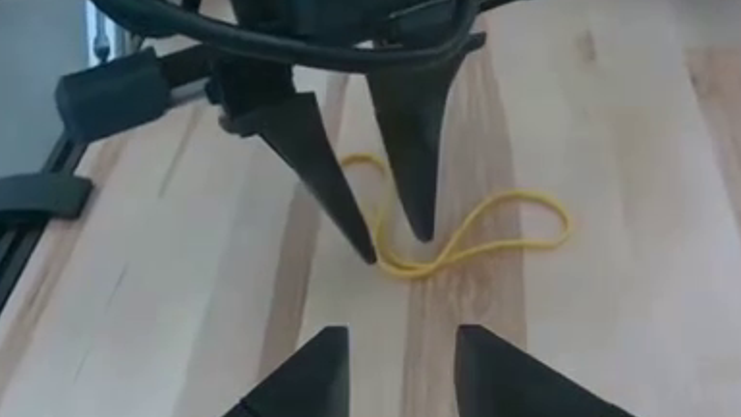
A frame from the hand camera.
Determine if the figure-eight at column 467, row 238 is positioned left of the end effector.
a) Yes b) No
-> b
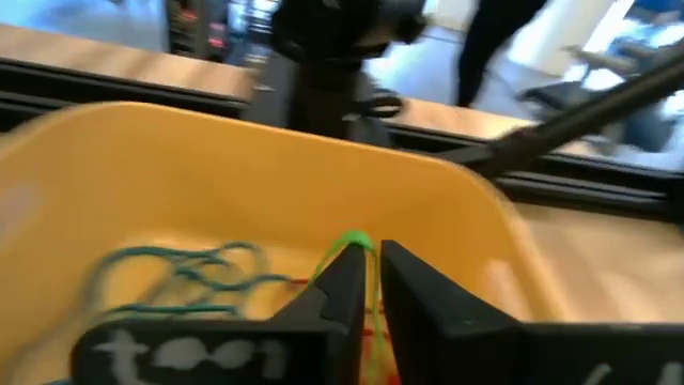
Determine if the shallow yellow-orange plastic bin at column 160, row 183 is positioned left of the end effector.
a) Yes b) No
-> a
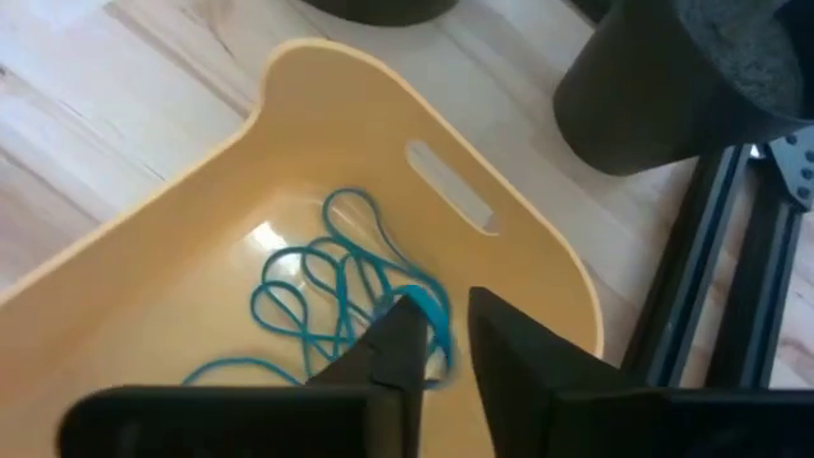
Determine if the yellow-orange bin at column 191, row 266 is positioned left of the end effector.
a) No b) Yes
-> b
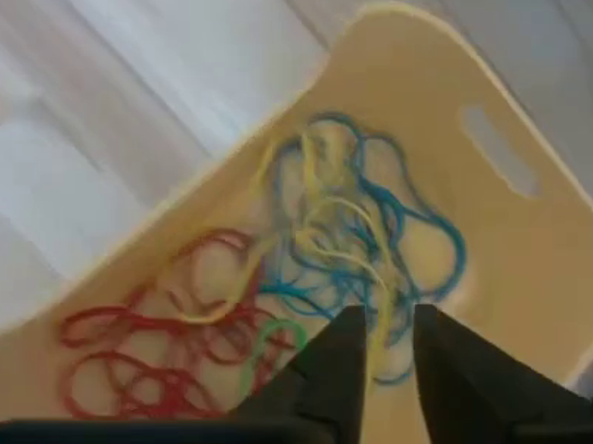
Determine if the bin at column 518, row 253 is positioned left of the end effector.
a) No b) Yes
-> a
